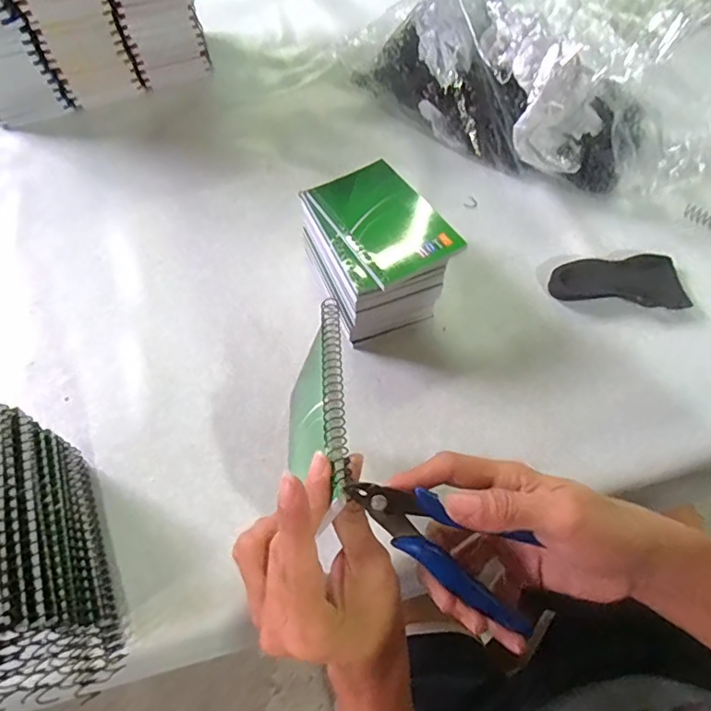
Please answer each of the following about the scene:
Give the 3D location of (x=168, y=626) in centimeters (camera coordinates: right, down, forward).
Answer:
(-12.4, 18.0, 34.0)

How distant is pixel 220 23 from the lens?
831 mm

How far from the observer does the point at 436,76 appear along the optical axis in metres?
0.561

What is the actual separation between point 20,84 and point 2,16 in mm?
71

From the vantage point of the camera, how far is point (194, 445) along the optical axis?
16.10 inches

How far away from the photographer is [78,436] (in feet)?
1.358

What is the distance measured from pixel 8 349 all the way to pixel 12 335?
0.016 meters

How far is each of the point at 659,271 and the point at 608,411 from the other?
153 millimetres

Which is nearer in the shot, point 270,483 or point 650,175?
point 270,483

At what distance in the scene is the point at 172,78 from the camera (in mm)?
669

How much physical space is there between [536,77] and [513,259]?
162 mm

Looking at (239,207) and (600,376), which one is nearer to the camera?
(600,376)

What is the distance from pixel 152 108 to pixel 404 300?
0.464m

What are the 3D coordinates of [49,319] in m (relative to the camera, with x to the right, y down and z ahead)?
(-0.286, -0.034, 0.480)

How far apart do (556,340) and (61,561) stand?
15.70 inches

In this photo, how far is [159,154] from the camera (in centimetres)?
61.2

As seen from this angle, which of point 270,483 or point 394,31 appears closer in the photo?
point 270,483

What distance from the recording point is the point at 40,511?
11.63 inches

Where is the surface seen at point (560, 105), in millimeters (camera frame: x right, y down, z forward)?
(190, -232, 477)

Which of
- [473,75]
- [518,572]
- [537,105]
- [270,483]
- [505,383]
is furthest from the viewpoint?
[473,75]

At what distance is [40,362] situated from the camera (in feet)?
1.481

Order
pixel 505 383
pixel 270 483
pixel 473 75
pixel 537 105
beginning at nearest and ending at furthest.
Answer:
pixel 270 483 → pixel 505 383 → pixel 537 105 → pixel 473 75

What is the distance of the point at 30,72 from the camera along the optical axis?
59.9 centimetres
